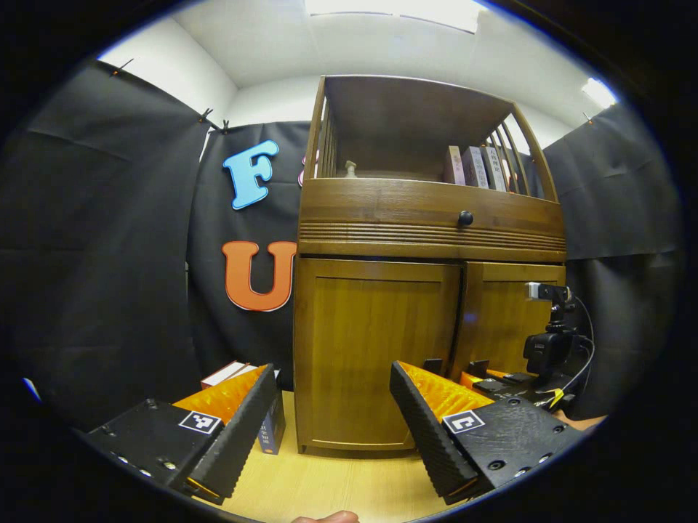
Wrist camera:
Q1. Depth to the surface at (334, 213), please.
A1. It's about 35.8 centimetres away.

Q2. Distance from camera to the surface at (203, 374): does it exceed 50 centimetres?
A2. yes

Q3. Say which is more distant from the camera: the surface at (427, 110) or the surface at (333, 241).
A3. The surface at (427, 110), it's more distant.

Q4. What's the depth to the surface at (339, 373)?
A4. Somewhere near 35.5 centimetres.

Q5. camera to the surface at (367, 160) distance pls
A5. That's 76.4 centimetres.

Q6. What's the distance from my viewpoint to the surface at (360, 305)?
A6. It's roughly 35.2 centimetres from the lens.

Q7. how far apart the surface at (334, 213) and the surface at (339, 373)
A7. 30.3 centimetres

